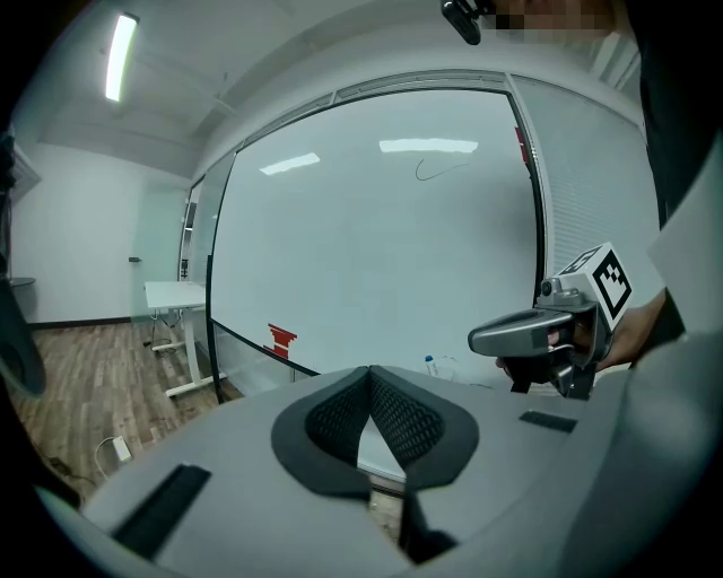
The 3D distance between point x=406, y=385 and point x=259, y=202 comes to 72.9 cm.
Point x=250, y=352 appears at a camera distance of 103.0 cm.
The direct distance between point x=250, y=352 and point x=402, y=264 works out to 121.9 cm.
